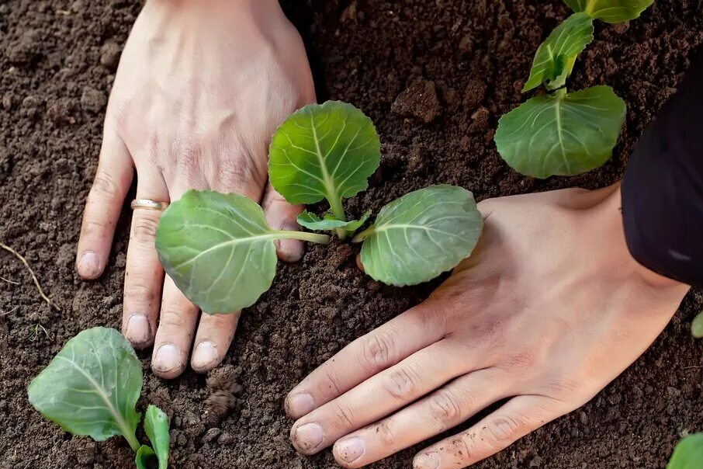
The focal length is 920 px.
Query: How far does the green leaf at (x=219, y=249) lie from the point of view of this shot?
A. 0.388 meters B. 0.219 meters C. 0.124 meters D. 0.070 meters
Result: A.
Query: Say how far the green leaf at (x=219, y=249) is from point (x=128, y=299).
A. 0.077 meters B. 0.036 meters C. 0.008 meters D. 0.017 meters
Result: A.
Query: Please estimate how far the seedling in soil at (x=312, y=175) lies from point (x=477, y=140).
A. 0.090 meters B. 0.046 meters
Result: A.
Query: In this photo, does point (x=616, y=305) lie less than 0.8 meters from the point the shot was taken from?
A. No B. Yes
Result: B.
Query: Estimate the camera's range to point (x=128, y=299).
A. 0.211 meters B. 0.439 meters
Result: B.
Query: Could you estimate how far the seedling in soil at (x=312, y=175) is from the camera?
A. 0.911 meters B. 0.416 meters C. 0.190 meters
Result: B.
